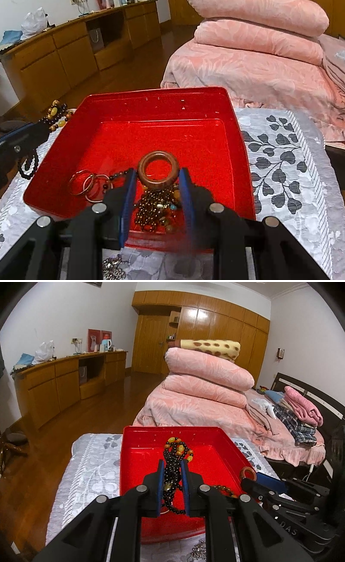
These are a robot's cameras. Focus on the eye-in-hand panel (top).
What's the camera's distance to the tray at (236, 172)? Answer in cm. Around 22.4 centimeters
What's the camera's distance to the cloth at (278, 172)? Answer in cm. Around 23.3 centimeters
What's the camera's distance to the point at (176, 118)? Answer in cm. Around 32.9 centimeters
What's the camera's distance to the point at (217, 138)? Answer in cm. Around 29.5 centimeters
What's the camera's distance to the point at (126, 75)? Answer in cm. Around 163.4 centimeters
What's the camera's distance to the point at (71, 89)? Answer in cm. Around 149.1 centimeters
